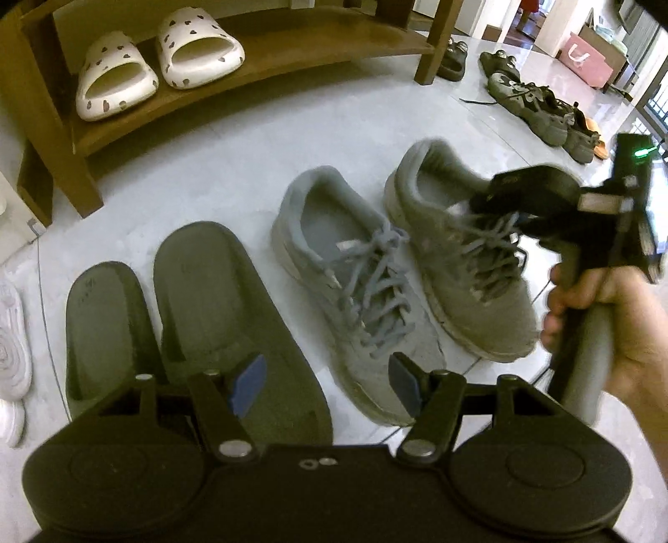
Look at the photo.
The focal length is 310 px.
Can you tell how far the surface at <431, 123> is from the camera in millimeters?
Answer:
About 468 mm
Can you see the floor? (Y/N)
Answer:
Y
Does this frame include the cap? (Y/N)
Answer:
N
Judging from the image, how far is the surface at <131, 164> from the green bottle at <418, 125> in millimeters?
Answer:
There isn't a green bottle in this view.
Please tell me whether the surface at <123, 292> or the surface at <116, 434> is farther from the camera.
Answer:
The surface at <123, 292>
